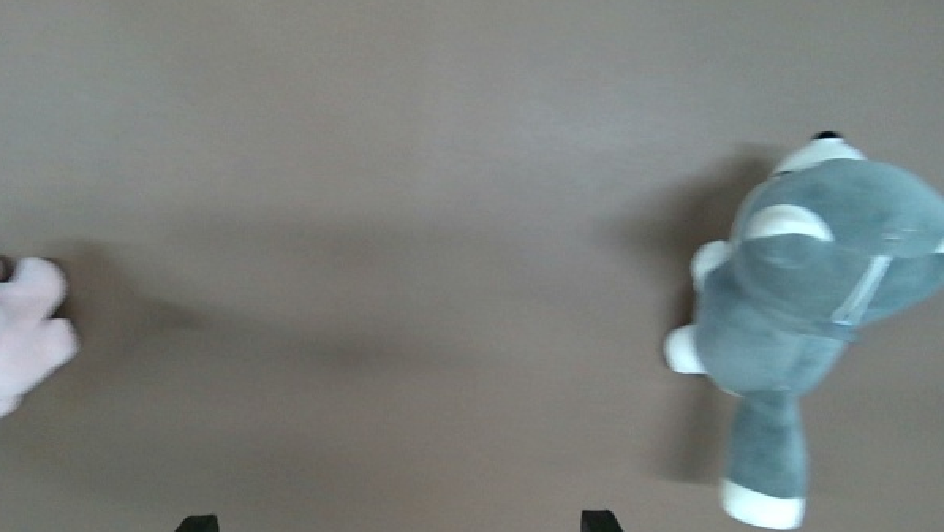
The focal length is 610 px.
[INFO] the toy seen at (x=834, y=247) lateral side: right
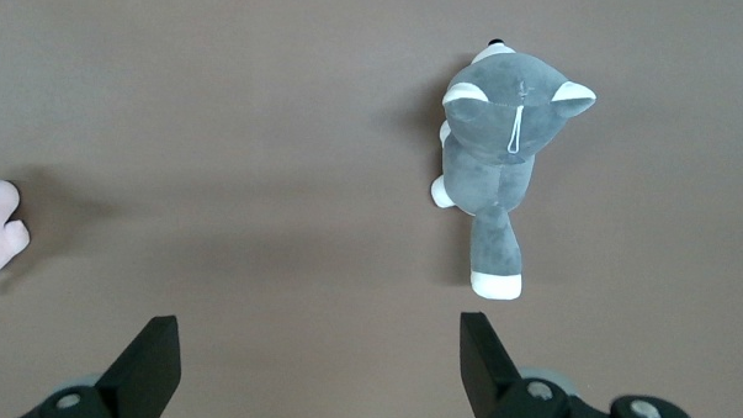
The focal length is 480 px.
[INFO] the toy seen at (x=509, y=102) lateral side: right
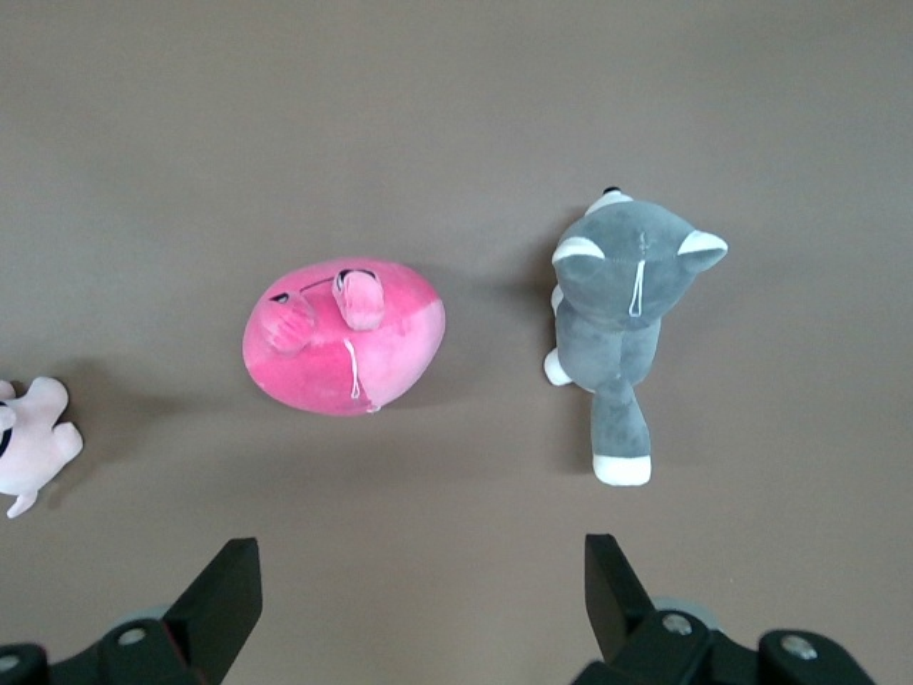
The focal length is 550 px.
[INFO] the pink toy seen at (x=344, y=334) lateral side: left
